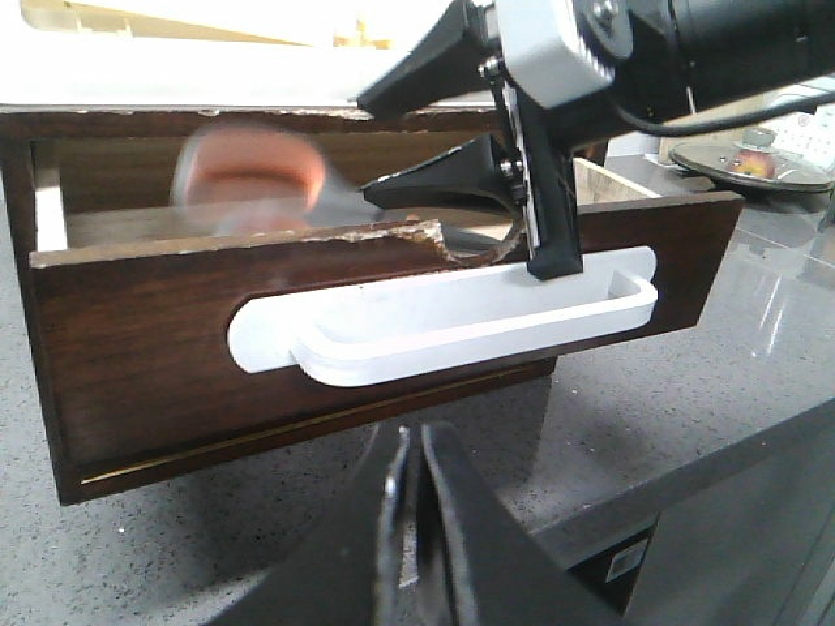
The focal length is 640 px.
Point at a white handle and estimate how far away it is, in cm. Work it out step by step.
Location: (457, 314)
Endpoints: (231, 354), (655, 291)
Span in pixels = √((655 - 231)² + (354 - 291)²) = 429 px
True span ≈ 17.9 cm
Depth = focal length × true span / span in pixels = 640 × 17.9 / 429 = 26.7 cm
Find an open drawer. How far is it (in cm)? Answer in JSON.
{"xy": [158, 339], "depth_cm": 21.9}
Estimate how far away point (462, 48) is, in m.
0.260
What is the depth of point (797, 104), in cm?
22.0
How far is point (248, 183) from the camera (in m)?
0.314
